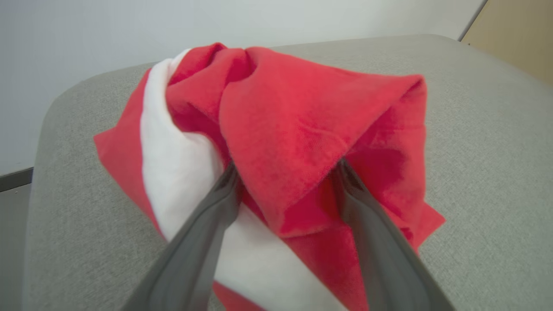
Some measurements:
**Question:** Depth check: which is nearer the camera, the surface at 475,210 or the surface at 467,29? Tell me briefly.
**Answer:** The surface at 475,210 is closest.

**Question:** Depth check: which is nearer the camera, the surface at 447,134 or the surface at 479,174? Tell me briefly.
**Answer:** The surface at 479,174 is closest.

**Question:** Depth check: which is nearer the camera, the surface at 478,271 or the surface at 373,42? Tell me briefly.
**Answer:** The surface at 478,271 is closest.

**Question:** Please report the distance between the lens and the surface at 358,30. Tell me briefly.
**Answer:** 73.6 cm from the camera.

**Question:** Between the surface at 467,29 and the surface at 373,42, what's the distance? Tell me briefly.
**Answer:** Somewhere around 108.2 cm.

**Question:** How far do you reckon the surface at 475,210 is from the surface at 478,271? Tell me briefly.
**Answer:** Just about 6.5 cm.

